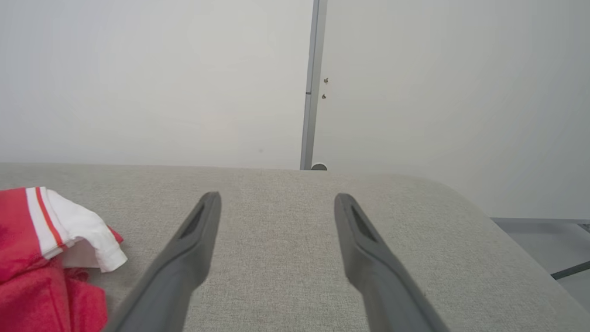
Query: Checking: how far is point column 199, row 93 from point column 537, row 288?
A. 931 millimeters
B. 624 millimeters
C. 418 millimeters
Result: B.
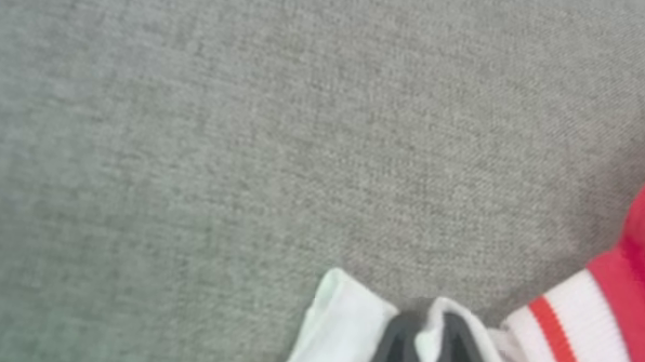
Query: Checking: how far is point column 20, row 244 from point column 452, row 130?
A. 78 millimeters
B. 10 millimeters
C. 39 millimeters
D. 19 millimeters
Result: A.
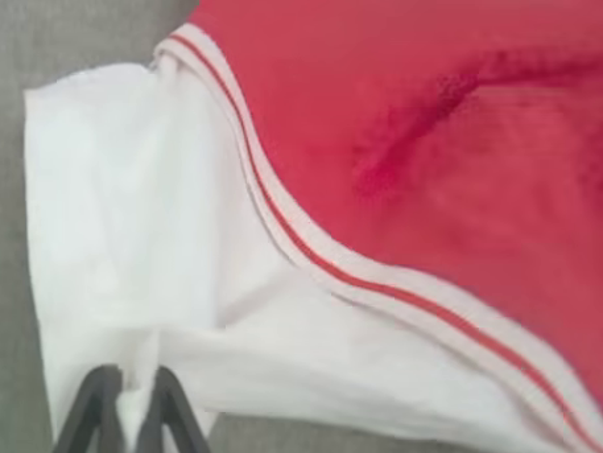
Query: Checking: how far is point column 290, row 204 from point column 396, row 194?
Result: 29 millimeters
